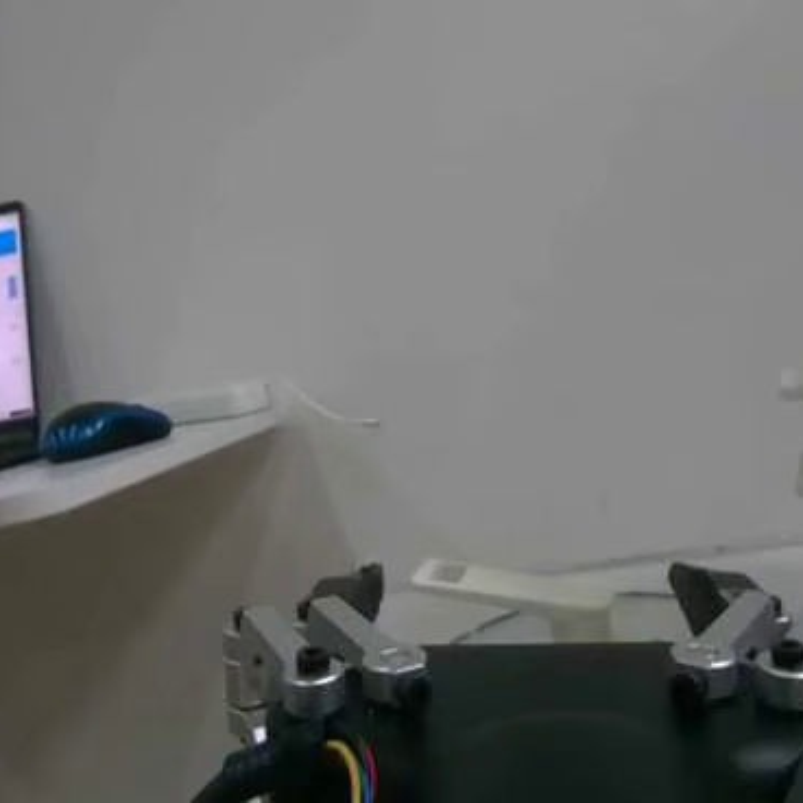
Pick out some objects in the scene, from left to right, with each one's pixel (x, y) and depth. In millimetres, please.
blue computer mouse: [86, 430], 493 mm
white power adapter: [245, 398], 647 mm
white plastic handle: [574, 609], 478 mm

